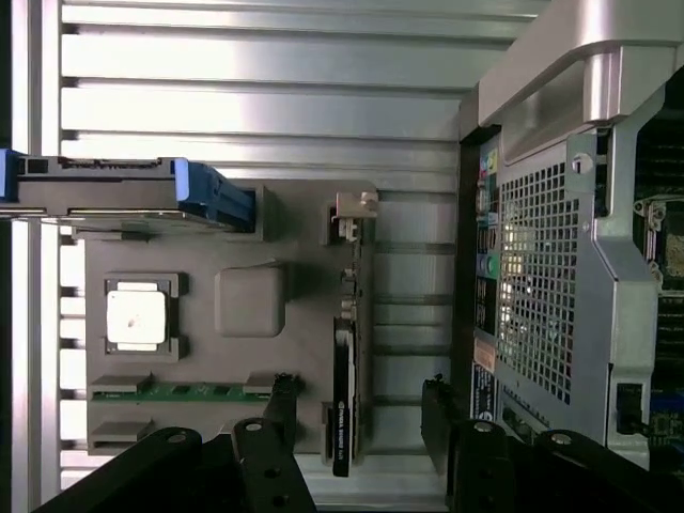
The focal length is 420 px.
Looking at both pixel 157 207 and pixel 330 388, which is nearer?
pixel 157 207

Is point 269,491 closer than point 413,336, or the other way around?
point 269,491

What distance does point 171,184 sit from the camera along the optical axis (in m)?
0.166

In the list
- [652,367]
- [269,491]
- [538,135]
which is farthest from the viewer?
[538,135]

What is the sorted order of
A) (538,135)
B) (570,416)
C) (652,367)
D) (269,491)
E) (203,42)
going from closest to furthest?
1. (269,491)
2. (652,367)
3. (570,416)
4. (538,135)
5. (203,42)

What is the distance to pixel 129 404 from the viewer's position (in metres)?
0.317

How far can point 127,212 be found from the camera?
16.7 centimetres

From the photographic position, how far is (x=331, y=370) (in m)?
0.323

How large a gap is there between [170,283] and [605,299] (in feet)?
0.878

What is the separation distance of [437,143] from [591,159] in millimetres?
163

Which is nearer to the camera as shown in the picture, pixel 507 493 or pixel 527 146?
pixel 507 493

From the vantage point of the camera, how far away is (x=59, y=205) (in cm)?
16.6

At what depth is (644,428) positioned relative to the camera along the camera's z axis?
160 millimetres

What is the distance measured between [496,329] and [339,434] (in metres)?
0.119

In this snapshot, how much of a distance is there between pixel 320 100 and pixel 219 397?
9.11 inches

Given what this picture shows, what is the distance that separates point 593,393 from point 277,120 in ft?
0.881

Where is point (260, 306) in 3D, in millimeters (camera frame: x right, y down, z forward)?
(-34, 19, 179)

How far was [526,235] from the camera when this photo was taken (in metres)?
0.232

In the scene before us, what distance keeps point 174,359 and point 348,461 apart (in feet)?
0.479

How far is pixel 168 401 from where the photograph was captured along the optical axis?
0.291 metres

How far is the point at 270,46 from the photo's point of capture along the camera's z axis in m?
0.319

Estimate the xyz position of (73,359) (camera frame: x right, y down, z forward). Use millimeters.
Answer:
(-207, 76, 322)

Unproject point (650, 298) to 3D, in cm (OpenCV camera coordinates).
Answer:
(11.7, 1.4, 15.8)
